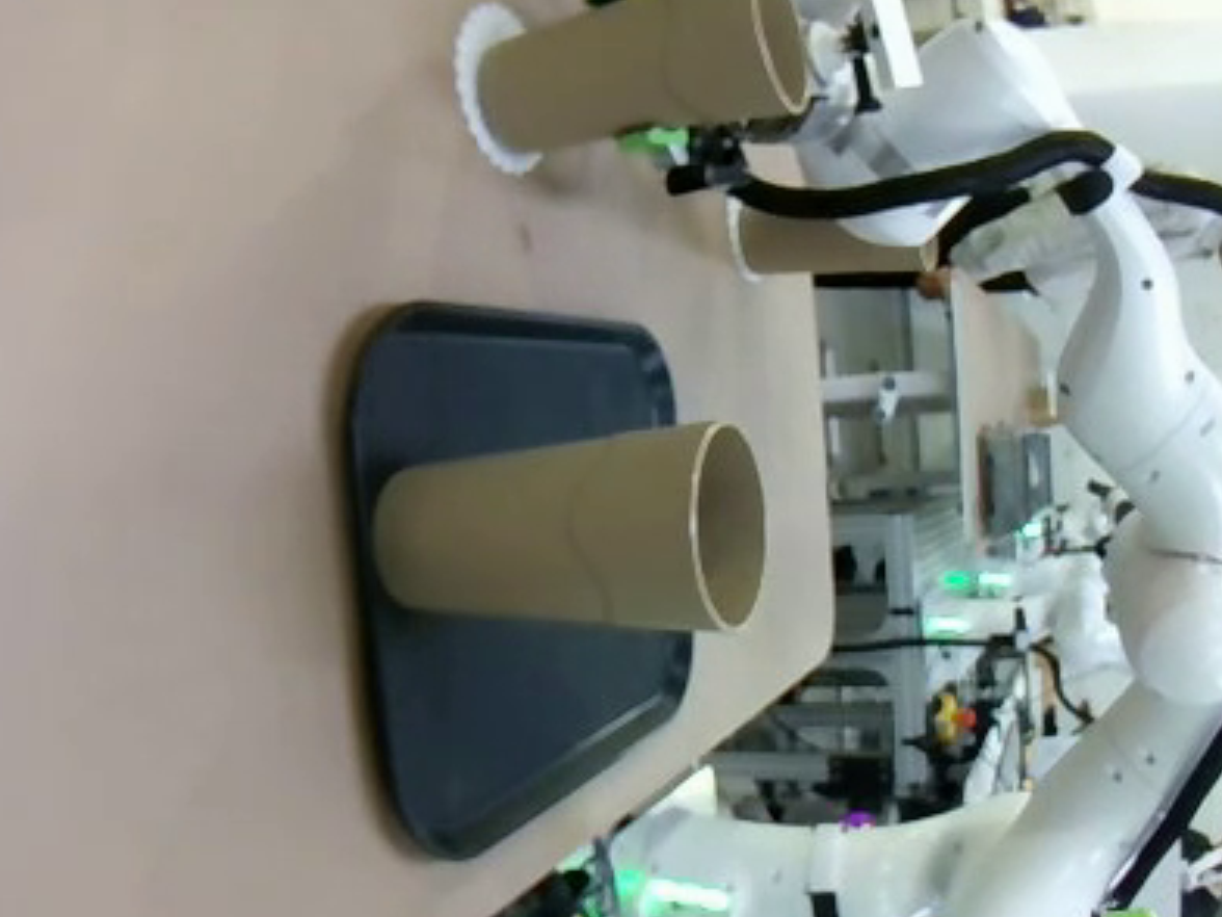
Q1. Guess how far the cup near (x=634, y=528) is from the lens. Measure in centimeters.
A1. 42.2

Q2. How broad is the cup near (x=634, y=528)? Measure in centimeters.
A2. 7.1

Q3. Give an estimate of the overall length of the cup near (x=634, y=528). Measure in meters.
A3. 0.171

